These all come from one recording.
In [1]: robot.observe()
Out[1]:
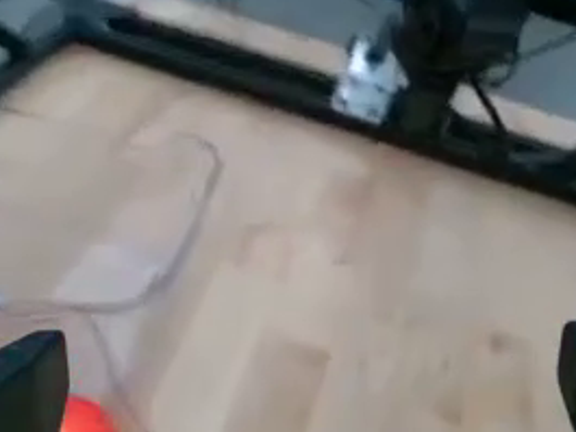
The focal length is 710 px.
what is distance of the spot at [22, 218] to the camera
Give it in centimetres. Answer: Approx. 51.1 cm.
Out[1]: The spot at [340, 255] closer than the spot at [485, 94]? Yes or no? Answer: Yes.
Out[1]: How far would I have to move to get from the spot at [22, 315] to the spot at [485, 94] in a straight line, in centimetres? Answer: Approx. 46.0 cm.
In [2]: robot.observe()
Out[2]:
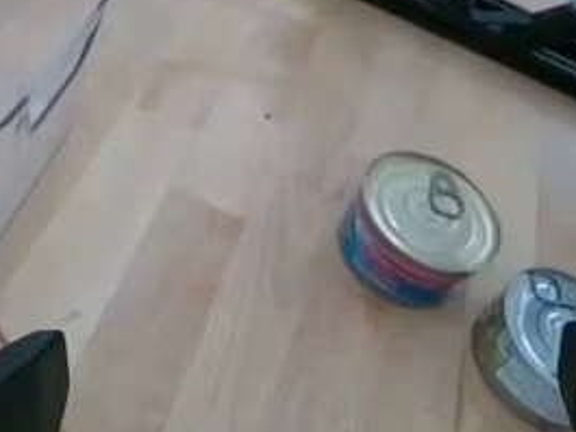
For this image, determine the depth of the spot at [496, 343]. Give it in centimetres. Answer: Approx. 38.2 cm.
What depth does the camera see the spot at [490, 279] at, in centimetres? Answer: Approx. 44.3 cm.
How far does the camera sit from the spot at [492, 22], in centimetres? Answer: Approx. 59.7 cm.
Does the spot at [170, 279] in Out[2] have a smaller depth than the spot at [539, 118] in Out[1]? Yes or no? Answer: Yes.
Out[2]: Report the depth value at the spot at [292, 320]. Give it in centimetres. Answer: Approx. 37.0 cm.
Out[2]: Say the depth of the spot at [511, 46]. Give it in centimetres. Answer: Approx. 60.0 cm.
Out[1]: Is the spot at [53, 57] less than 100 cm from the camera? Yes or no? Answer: Yes.
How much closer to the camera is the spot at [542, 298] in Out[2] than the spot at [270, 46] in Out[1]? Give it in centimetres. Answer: 39.8 cm.
